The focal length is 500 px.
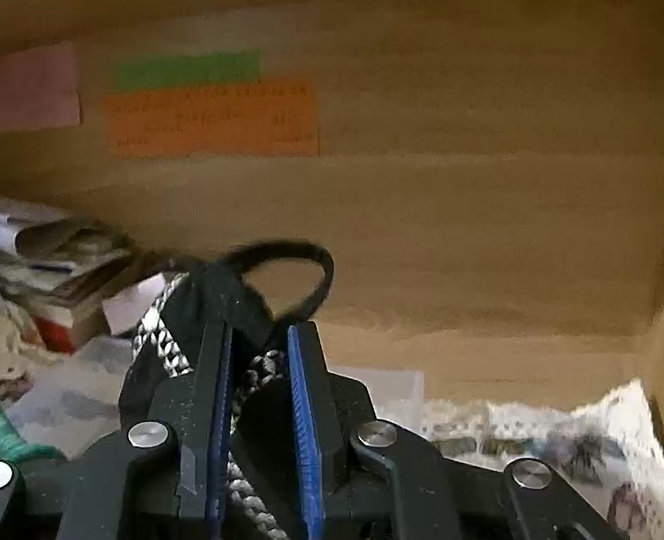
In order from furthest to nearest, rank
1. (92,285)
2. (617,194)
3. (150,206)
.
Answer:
(150,206)
(92,285)
(617,194)

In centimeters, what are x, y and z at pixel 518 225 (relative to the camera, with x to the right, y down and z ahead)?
(16.1, -3.4, 40.8)

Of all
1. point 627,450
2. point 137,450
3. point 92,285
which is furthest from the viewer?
point 92,285

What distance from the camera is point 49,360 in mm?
396

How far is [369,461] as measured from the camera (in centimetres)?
7.9

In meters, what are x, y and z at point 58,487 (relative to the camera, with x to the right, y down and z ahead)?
(-0.042, 0.037, 0.067)

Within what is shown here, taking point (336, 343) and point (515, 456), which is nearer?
point (515, 456)

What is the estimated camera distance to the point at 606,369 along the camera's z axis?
0.440 metres

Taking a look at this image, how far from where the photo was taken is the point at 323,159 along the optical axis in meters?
0.418

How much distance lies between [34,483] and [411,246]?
38.9cm

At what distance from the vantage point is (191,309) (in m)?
0.130

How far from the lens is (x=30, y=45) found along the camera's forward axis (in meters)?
0.411

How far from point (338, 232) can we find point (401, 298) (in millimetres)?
83

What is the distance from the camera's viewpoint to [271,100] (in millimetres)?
404

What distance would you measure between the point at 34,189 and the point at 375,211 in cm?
37.2

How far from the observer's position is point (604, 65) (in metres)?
0.341

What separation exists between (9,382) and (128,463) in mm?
432

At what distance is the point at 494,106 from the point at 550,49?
0.225ft

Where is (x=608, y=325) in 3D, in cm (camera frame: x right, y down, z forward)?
(26.4, 5.8, 42.4)

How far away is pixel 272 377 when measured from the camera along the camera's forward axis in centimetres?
11.6

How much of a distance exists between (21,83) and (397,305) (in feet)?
1.479

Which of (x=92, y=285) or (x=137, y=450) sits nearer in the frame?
(x=137, y=450)
